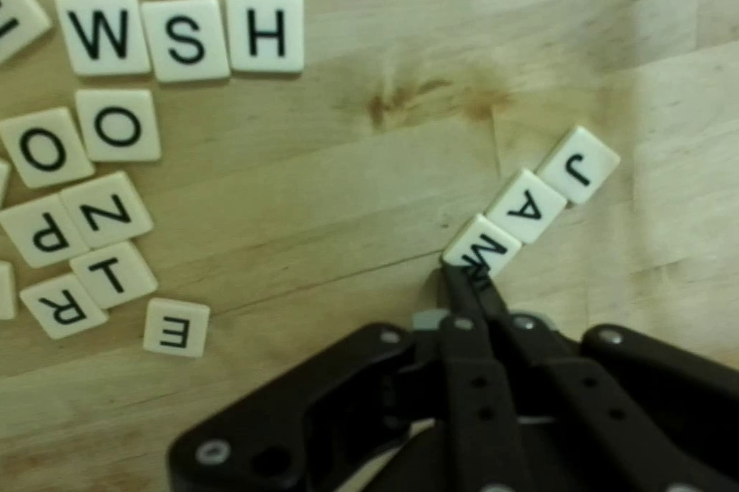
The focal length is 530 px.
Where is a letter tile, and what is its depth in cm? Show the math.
Position in the image: (117, 146)
Edge pixels: (80, 126), (156, 124)
Size in the image = sqrt((156 - 80)**2 + (126 - 124)**2) = 76 px
True size ~ 1.9 cm
Distance = focal length * true size / size in the image = 530 * 1.9 / 76 = 13.2 cm
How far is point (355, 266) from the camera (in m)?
0.169
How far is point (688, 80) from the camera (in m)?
0.154
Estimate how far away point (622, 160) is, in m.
0.163
